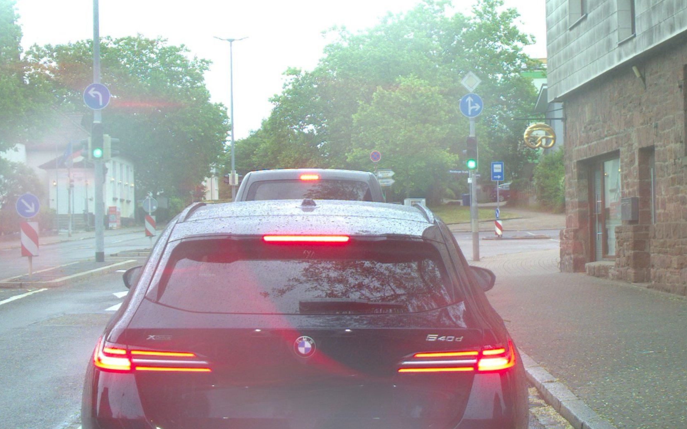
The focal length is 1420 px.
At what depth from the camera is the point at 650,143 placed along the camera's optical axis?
70.6 ft

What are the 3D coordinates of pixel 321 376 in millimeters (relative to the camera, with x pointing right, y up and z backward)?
(-83, -600, -5285)

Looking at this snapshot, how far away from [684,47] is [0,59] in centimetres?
4612

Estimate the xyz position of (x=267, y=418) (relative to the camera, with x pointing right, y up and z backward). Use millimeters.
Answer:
(-280, -750, -5269)

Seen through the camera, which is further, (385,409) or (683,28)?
(683,28)

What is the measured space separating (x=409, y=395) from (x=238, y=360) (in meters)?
0.66

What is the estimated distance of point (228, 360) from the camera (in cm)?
532

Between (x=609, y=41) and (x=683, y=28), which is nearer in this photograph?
(x=683, y=28)

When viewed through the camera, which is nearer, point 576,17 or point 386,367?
point 386,367

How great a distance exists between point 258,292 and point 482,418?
37.7 inches

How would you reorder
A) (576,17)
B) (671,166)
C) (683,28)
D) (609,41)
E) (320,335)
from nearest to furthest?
(320,335) < (683,28) < (671,166) < (609,41) < (576,17)

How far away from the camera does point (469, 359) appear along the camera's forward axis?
528cm

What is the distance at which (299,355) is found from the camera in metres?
5.28

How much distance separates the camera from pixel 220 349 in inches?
212

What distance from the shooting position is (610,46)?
22.7 meters

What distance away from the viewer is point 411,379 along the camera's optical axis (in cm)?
527

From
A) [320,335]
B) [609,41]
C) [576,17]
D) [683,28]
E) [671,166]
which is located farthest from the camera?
[576,17]

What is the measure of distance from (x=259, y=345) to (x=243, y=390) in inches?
10.2

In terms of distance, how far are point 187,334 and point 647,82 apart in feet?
56.4

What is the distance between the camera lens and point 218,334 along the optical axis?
211 inches

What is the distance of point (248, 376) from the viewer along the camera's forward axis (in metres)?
5.32

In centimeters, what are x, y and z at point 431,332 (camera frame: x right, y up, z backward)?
(33, -44, -531)

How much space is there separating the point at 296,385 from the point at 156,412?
1.77 feet
